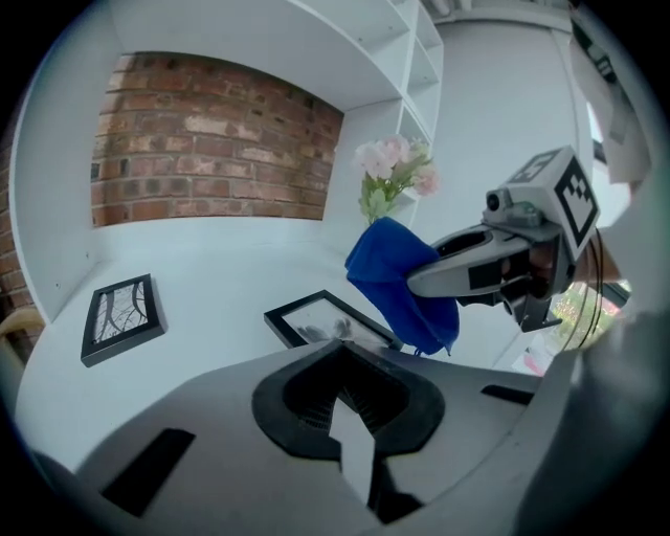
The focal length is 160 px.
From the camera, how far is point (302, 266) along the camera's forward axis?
369 mm

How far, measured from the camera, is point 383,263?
12.9 centimetres

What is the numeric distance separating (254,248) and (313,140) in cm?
44.3

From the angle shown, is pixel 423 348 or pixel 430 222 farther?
pixel 430 222

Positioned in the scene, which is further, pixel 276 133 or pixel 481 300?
pixel 276 133

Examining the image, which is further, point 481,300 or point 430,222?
point 430,222

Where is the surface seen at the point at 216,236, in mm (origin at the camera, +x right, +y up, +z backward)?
(-319, 78, -354)

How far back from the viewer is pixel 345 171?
18.22 inches

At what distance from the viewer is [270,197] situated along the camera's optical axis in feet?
1.597

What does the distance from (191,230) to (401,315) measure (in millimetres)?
473

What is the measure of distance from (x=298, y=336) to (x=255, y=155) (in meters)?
0.515

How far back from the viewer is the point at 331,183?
1.702 feet

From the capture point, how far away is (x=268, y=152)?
1.350 ft

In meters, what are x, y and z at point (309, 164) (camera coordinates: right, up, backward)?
(-0.103, 0.375, -0.524)

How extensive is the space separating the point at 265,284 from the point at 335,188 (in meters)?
0.401

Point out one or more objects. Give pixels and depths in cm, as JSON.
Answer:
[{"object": "cloth", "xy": [403, 280], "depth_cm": 12.6}]

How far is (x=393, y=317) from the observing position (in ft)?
0.445

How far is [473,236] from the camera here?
4.82 inches
